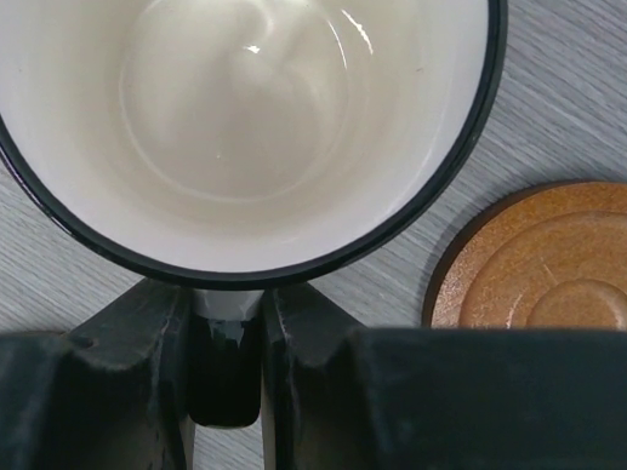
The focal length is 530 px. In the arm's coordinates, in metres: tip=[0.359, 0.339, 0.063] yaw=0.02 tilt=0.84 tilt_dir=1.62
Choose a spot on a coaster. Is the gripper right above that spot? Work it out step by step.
Coaster: at (593, 254)
Spot straight below the gripper: (228, 249)
Error right in the picture ≈ 0.126 m
Error up in the picture ≈ -0.007 m
Picture right, in the arm's axes = (cos(yaw), sin(yaw)) = (cos(0.02), sin(0.02)) = (1.000, 0.020)
Picture up, in the arm's axes = (-sin(yaw), cos(yaw)) = (-0.020, 1.000)
Move = error right × picture right + error up × picture up = 0.126 × (1.000, 0.020) + (-0.007) × (-0.020, 1.000) = (0.126, -0.004) m
Goal = tip + move = (0.359, 0.339) + (0.126, -0.004) = (0.485, 0.335) m
Distance to move = √(0.126² + (-0.004)²) = 0.126 m
Lined up (within 0.02 m)? 0.126 ≥ 0.02, so no
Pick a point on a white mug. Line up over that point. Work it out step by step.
White mug: at (235, 43)
Spot straight below the gripper: (228, 249)
Error right in the picture ≈ 0.003 m
Error up in the picture ≈ 0.057 m
Picture right, in the arm's axes = (cos(yaw), sin(yaw)) = (cos(0.02), sin(0.02)) = (1.000, 0.020)
Picture up, in the arm's axes = (-sin(yaw), cos(yaw)) = (-0.020, 1.000)
Move = error right × picture right + error up × picture up = 0.003 × (1.000, 0.020) + 0.057 × (-0.020, 1.000) = (0.002, 0.057) m
Goal = tip + move = (0.359, 0.339) + (0.002, 0.057) = (0.361, 0.396) m
Distance to move = √(0.002² + 0.057²) = 0.057 m
Lined up to begin with (within 0.02 m)? 0.057 ≥ 0.02, so no
